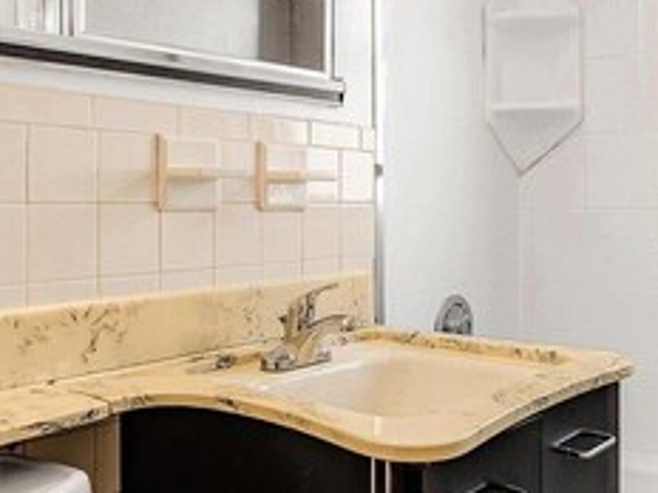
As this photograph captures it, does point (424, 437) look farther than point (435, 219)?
No

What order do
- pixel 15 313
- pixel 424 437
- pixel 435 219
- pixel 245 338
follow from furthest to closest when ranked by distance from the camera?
pixel 435 219 > pixel 245 338 > pixel 15 313 > pixel 424 437

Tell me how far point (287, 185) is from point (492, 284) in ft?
2.76

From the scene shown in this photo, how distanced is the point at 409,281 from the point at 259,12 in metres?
0.71

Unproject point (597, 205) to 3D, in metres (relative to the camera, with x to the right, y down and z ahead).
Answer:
(0.71, -0.11, 2.10)

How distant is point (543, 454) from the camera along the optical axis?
42.5 inches

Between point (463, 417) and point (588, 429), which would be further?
point (588, 429)

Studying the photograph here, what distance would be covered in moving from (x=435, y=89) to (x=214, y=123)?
2.44 ft

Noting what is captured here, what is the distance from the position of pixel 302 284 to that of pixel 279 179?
0.21 m

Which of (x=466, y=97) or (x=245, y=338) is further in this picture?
(x=466, y=97)

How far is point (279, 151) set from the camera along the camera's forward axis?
1499 mm

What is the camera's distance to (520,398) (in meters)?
1.03

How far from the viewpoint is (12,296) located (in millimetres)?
1112

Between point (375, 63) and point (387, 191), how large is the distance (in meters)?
0.28

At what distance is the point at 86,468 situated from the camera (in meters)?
1.19

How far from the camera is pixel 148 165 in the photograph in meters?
1.28

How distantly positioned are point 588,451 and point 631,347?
99 centimetres

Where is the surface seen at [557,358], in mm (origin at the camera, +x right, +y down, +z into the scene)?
(378, 182, 1320)

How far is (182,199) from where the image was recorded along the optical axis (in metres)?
1.32

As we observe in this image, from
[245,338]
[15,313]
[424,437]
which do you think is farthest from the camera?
[245,338]

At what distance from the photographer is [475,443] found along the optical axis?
0.90 metres

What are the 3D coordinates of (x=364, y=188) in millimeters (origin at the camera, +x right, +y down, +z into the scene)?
(77, -127, 1695)

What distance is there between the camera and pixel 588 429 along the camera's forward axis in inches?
47.0
